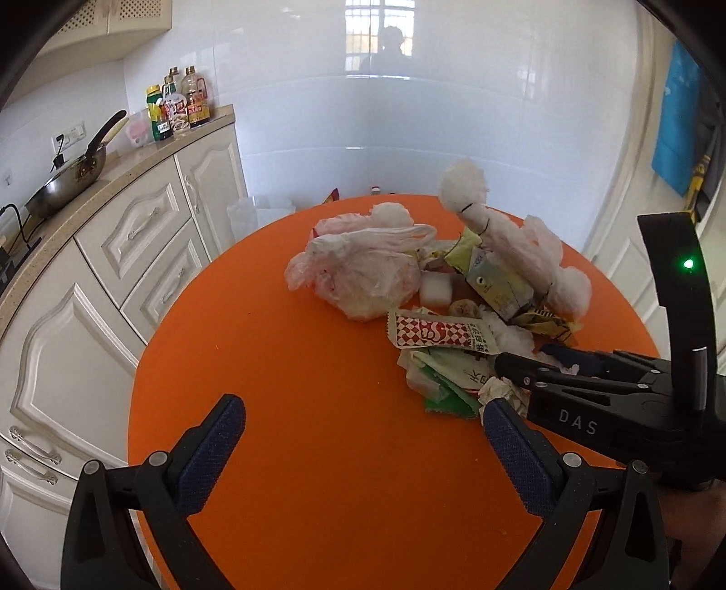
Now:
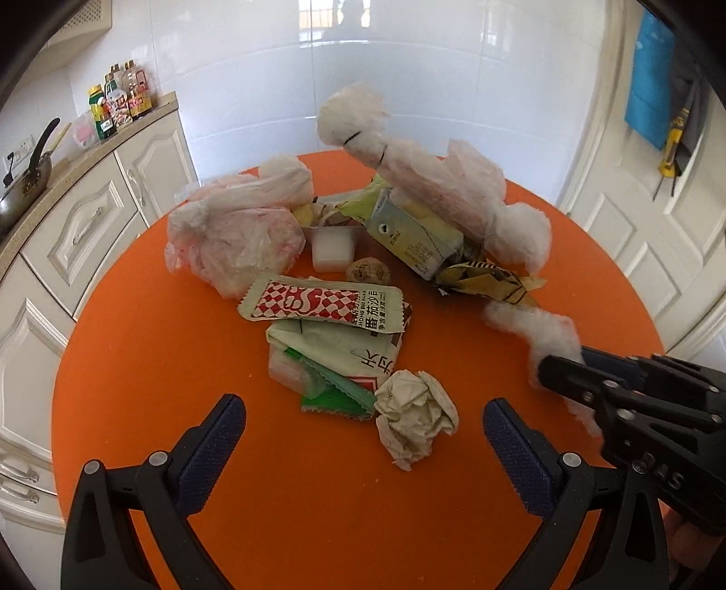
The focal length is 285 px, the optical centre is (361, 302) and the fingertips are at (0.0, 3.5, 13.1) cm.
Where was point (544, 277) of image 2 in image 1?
[582, 322]
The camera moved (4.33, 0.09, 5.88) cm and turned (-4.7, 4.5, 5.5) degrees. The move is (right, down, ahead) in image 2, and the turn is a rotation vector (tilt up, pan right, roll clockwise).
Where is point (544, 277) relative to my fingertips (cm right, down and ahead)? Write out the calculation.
In image 1: (582, 322)
Lens distortion: too large to triangulate
Depth ≈ 22.3 cm
Right of the camera ≈ 16.9 cm
Down from the camera ≈ -2.2 cm
From the fingertips = (right, down, depth) - fingertips = (16.9, -2.2, 22.3) - (0.0, 3.5, 13.1) = (16.9, -5.7, 9.2) cm
Would the fingertips close on that exact spot? no
